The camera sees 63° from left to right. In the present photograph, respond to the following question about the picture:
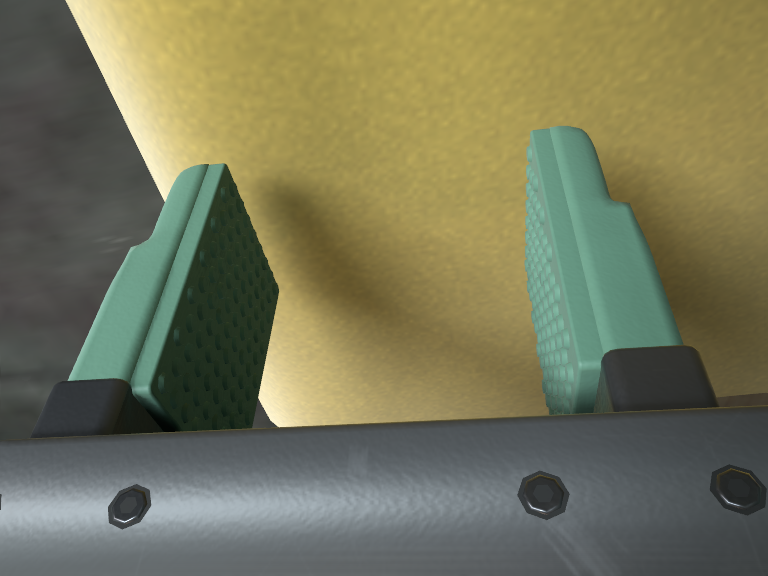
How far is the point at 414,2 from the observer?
0.114m

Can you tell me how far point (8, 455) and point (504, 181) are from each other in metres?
0.111

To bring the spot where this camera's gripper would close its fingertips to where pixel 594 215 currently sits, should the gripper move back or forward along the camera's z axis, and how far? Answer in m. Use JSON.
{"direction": "back", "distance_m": 0.036}

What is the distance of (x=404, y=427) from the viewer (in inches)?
2.68

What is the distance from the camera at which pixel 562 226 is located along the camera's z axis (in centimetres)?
9.5

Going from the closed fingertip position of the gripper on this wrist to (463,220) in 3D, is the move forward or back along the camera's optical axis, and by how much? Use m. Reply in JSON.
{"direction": "forward", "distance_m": 0.023}

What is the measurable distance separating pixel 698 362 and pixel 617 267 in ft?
0.059

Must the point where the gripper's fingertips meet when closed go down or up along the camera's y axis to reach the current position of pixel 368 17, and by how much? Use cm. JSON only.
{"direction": "up", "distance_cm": 3.6}

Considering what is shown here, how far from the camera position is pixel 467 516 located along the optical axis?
0.199ft

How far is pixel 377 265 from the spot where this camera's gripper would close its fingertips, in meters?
0.034

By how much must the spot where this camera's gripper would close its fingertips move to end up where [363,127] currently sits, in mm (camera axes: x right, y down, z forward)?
(-5, -20, 2)

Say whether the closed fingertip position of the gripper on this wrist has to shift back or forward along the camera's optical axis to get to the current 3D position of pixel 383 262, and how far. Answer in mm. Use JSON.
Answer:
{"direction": "forward", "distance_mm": 32}

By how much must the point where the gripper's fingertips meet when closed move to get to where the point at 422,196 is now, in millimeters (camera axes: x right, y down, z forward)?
(8, -7, 17)

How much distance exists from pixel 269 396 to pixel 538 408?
3.73 inches

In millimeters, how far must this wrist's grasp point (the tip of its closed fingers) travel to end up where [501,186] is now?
32

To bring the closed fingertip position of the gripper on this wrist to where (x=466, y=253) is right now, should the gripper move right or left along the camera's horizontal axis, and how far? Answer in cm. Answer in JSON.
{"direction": "right", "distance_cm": 2.1}

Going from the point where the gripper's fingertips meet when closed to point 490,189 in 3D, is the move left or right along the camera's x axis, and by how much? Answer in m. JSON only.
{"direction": "right", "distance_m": 0.024}

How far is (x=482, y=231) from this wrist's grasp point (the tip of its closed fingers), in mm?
35

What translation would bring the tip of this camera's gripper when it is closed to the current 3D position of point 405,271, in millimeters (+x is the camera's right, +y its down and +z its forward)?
(5, 10, 35)

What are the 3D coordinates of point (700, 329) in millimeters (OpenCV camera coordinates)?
(96, 13, 190)
